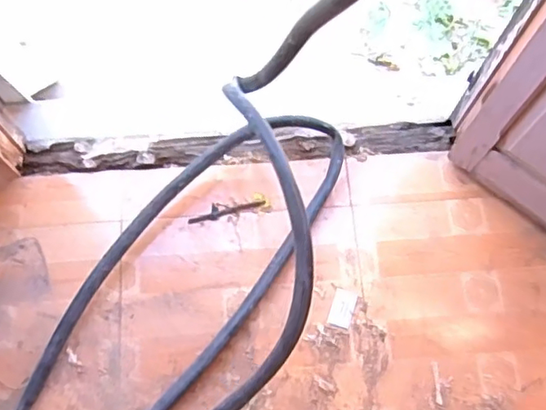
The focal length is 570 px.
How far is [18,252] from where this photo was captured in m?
1.430

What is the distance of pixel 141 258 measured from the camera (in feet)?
4.708

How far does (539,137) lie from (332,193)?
1.659ft

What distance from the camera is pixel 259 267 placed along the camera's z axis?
4.626 feet

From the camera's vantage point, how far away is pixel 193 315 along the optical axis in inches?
54.68

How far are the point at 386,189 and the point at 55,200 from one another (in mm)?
872

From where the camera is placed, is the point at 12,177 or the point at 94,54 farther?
the point at 94,54

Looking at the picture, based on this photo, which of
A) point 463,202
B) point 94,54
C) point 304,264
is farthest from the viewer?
point 94,54

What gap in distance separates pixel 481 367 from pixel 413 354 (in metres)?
0.162

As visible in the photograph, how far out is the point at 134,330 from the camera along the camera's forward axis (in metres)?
1.366

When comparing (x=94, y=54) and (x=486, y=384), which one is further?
(x=94, y=54)

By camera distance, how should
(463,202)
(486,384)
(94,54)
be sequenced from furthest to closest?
(94,54) → (463,202) → (486,384)

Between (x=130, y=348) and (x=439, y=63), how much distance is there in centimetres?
129.1

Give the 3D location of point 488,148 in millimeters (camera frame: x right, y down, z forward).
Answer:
(507, -133, 1347)

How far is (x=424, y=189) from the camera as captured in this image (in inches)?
59.65

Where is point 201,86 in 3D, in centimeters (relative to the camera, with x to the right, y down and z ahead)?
(-23.5, -39.3, 189.5)

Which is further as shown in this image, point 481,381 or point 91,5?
point 91,5

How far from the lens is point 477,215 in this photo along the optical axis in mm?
1452

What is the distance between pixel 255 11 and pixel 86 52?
0.590 metres

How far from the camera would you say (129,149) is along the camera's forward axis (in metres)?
1.507

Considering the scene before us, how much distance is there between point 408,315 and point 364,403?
0.235 metres

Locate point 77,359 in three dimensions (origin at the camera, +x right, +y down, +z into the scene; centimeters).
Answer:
(-45.7, 36.1, 133.6)

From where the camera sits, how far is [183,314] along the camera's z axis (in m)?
1.390
